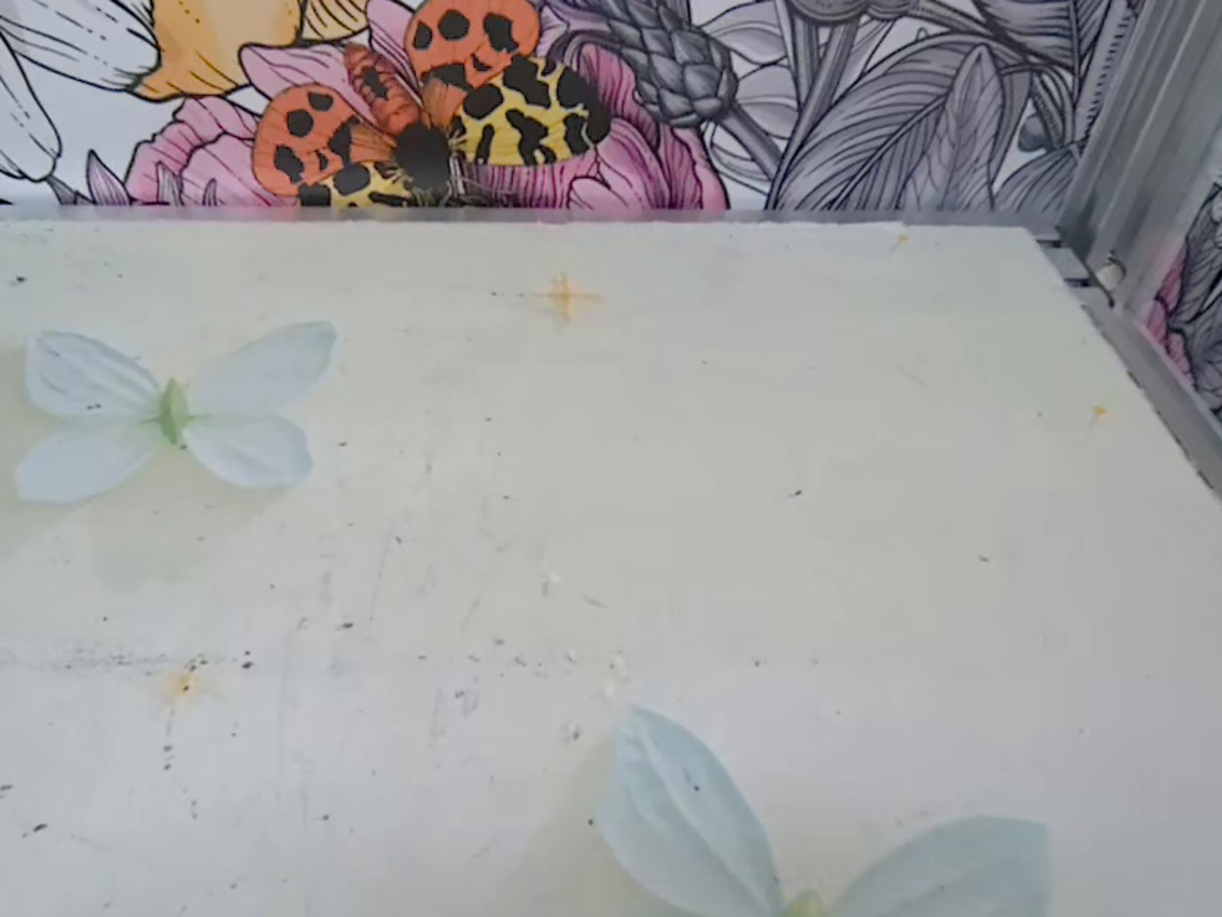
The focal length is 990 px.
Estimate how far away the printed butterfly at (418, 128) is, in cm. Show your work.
Actual size ~ 12.2 cm
Opposite edges: (298, 202), (537, 57)
Apparent size = sqrt((537 - 298)**2 + (202 - 57)**2) = 280 px
Distance = focal length * actual size / apparent size = 990 * 12.2 / 280 = 43.1 cm
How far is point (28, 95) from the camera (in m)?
0.408
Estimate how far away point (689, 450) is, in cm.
32.0
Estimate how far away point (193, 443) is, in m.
0.314
